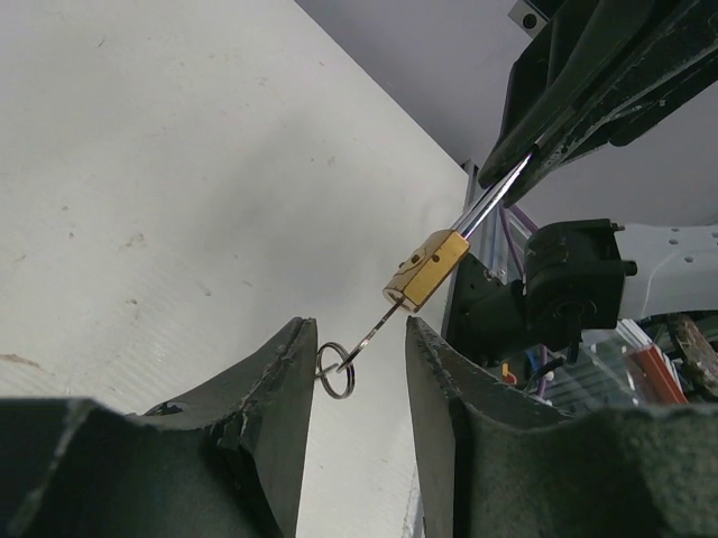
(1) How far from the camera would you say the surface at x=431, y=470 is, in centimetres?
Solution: 9.2 centimetres
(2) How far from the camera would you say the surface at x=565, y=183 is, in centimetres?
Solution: 62.4 centimetres
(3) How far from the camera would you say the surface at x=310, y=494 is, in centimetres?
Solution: 24.9 centimetres
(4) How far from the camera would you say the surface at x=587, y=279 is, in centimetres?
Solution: 31.8 centimetres
